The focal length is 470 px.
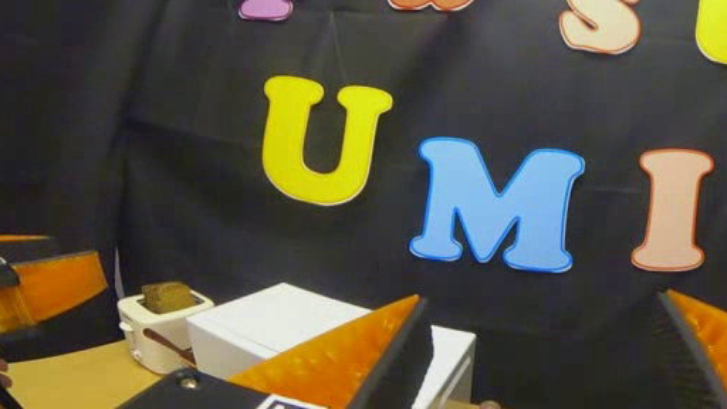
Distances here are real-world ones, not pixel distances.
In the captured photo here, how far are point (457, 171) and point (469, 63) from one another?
26.8 cm

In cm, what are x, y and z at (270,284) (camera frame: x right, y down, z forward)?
(-24.0, 22.5, 109.1)

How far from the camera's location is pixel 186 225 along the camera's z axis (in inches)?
46.06

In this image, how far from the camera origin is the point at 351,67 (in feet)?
3.30

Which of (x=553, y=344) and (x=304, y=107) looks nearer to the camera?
(x=553, y=344)

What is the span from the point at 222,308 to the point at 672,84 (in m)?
1.03

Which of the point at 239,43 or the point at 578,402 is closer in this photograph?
the point at 578,402

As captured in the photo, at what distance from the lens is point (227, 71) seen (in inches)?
44.18

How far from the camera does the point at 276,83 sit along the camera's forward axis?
107.1cm

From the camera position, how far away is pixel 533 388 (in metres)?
0.86

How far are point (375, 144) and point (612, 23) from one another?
2.011 feet

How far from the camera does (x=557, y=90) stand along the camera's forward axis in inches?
32.93

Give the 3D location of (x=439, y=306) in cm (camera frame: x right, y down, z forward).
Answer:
(14.5, 24.4, 92.9)

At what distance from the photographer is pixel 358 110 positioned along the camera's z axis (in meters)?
0.99

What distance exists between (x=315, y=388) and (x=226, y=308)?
2.471 ft

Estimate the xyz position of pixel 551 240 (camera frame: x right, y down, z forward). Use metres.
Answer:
(0.365, 0.090, 0.841)

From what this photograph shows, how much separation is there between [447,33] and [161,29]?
886 mm

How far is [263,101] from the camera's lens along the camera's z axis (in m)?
1.08

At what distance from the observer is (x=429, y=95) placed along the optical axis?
3.079 feet

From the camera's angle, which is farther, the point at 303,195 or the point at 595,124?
the point at 303,195

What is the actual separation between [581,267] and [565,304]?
9.4cm
